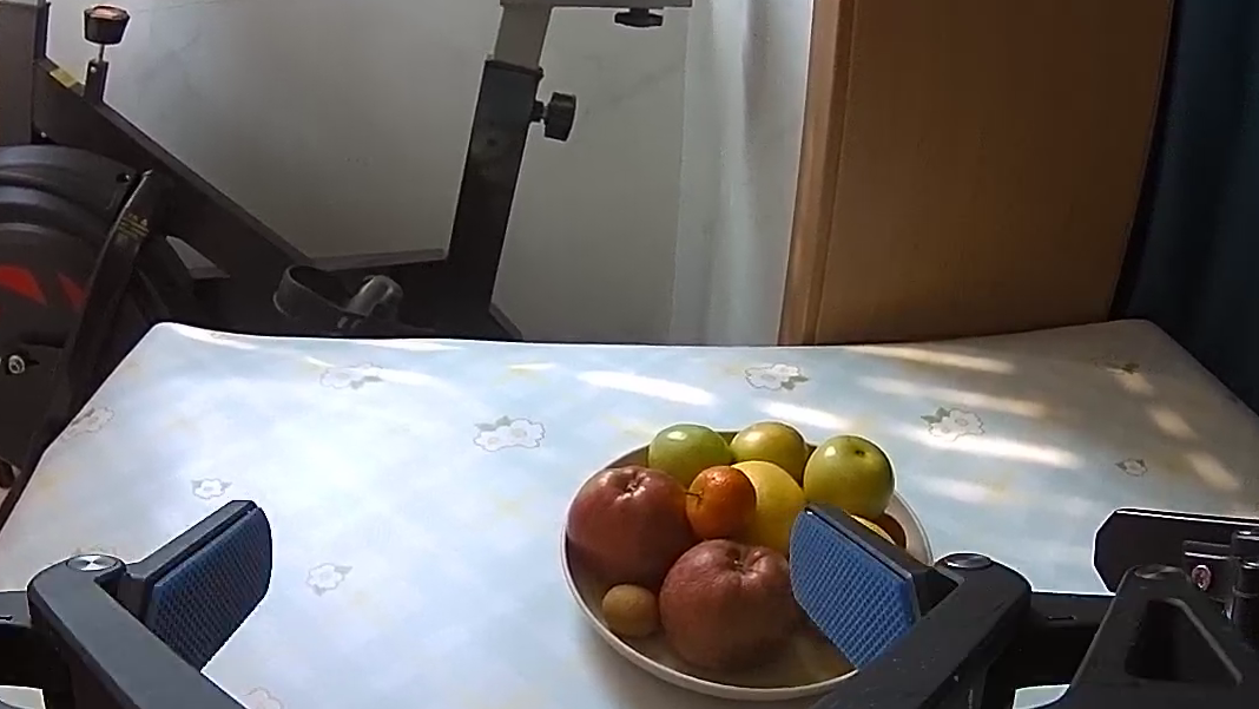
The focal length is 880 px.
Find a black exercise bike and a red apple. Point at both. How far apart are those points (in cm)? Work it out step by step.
Black exercise bike: pixel (48, 264), depth: about 92.7 cm
Red apple: pixel (625, 514), depth: about 40.4 cm
Offset across the image: about 62.5 cm
Depth offset = 92.7 - 40.4 = 52.3 cm
Total distance = sqrt(offset across the image^2 + depth offset^2) = sqrt(62.5^2 + 52.3^2) = 81.5 cm
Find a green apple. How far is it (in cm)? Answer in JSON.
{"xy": [848, 472], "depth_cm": 40.8}
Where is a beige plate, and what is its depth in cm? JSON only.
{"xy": [809, 669], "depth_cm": 37.3}
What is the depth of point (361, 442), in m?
0.541
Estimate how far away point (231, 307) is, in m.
0.984
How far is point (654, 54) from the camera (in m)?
1.144
